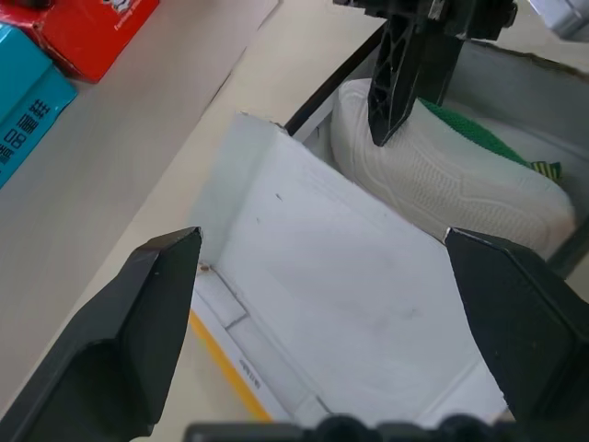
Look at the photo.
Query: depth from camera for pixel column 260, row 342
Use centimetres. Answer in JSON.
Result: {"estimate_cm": 23.6}
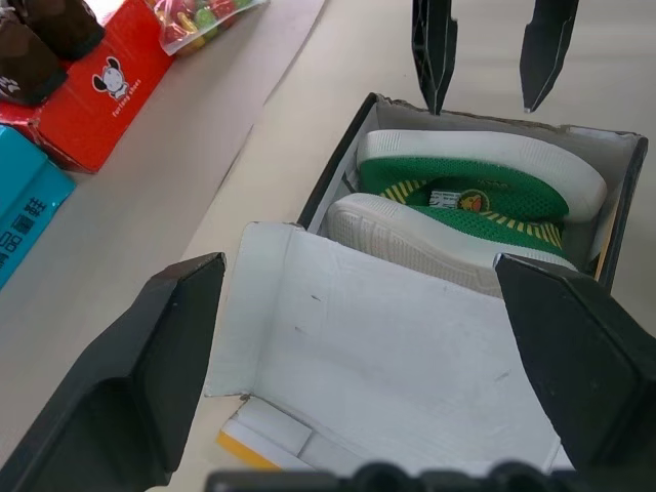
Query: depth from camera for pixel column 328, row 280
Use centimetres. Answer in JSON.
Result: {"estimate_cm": 20.6}
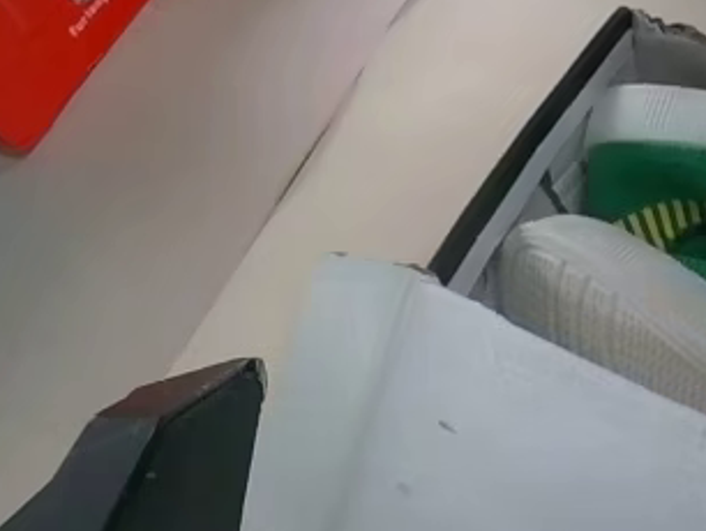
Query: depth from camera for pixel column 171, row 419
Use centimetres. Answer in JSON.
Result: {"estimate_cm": 8.0}
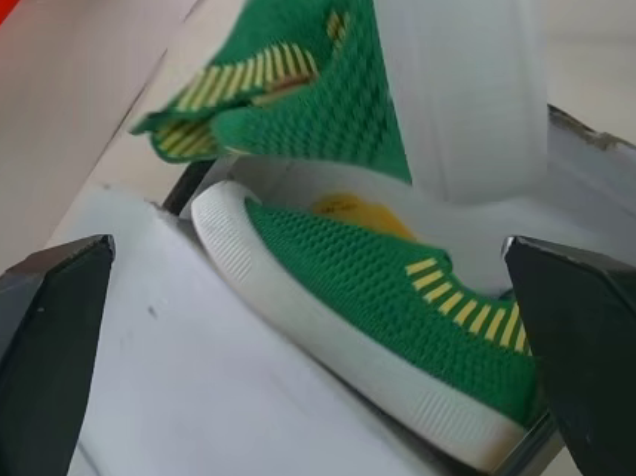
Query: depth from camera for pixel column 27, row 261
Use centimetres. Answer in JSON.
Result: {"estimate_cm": 8.1}
